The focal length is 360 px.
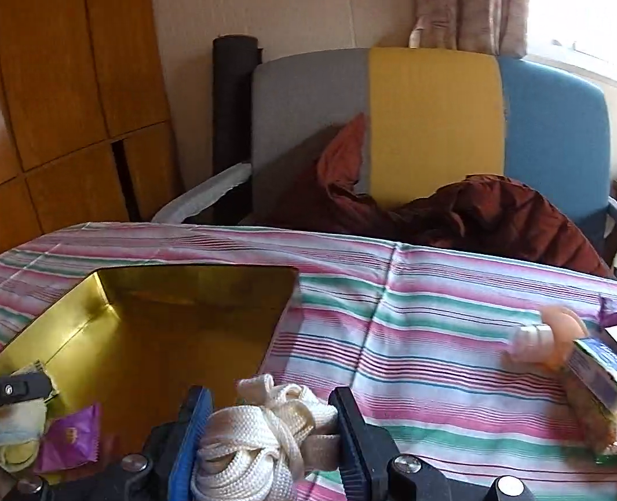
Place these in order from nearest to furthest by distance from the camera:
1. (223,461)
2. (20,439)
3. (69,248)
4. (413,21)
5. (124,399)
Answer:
(223,461) < (20,439) < (124,399) < (69,248) < (413,21)

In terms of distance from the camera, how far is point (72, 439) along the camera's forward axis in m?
0.18

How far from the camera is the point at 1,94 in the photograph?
25.13 inches

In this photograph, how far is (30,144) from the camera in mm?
773

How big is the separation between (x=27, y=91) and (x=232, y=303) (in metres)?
0.97

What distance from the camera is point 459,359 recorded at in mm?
288

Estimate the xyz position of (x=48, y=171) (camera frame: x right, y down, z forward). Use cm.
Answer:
(-77.0, -27.4, 85.3)

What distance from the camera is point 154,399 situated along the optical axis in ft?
0.86

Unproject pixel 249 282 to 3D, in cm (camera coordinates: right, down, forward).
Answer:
(-6.0, 3.2, 36.2)

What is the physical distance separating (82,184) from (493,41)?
1.39m

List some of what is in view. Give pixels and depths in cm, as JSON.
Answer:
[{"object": "striped tablecloth", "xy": [416, 302], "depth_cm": 37.2}, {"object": "open gold tray", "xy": [184, 336], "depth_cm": 33.8}, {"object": "small bottle", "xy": [533, 340], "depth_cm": 26.6}]

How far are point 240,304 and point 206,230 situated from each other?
24.8cm

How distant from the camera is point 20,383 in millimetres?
160

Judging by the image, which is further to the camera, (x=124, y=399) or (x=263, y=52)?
(x=263, y=52)

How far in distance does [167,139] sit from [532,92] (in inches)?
53.72

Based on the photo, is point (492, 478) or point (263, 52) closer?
point (492, 478)

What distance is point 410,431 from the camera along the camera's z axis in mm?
226

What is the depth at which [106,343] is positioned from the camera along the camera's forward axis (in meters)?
0.33
